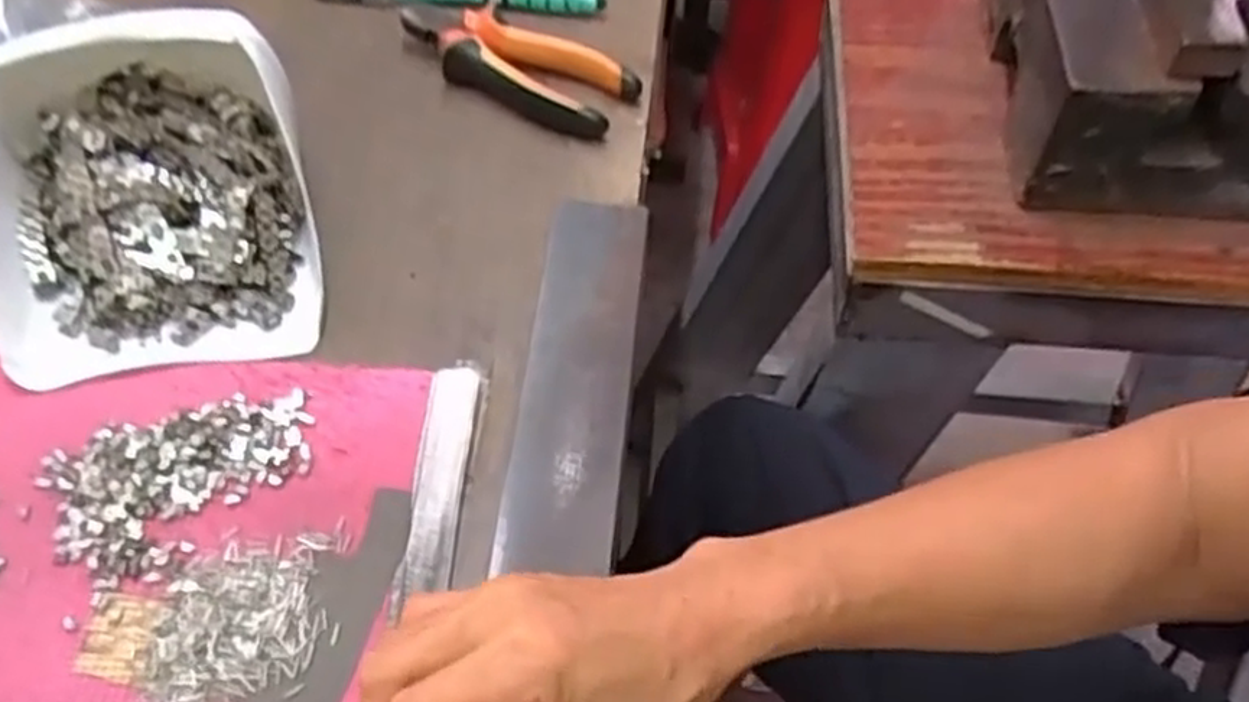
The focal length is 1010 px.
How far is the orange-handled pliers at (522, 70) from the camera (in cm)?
59.2
